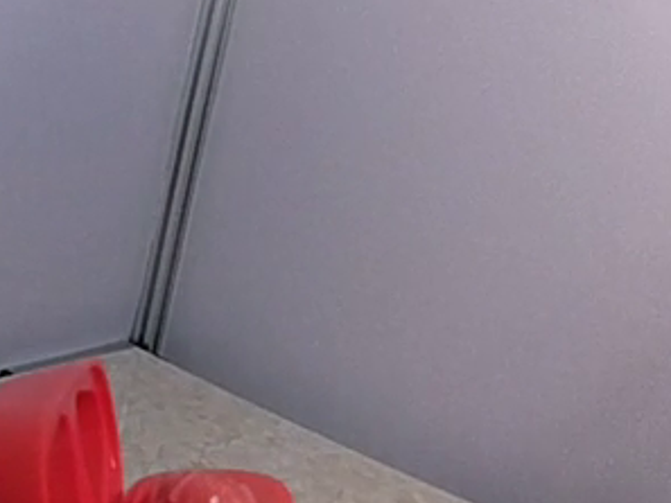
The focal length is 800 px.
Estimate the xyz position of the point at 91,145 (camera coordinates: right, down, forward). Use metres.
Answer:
(-0.272, -0.120, 0.862)

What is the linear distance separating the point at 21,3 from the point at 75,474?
0.74 meters

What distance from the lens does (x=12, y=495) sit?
6.2cm

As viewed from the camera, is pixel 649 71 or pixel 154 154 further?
pixel 154 154

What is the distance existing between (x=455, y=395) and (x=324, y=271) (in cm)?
21.2

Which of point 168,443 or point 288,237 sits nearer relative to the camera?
point 168,443

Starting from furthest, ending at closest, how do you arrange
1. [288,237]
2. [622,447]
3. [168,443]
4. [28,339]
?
[288,237]
[28,339]
[622,447]
[168,443]

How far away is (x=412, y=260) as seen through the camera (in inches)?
35.25

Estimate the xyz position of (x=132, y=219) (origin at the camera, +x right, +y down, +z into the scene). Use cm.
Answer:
(-25.1, -3.9, 96.6)

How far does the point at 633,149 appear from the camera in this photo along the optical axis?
0.78m

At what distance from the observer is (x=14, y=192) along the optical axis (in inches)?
30.67

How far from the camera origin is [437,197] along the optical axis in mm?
877

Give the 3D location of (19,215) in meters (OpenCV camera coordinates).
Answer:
(-0.331, -0.038, 0.793)

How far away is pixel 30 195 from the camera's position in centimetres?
79.8

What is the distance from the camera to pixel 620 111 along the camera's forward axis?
0.78m

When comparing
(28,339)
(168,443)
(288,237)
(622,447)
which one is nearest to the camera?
(168,443)

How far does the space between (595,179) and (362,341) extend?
12.73 inches

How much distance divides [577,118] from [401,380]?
0.35m

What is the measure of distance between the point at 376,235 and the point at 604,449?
350 mm

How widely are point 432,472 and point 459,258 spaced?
249 mm

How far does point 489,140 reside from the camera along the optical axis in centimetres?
84.7

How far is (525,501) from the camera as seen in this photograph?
2.800 ft

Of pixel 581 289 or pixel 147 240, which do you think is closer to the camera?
pixel 581 289
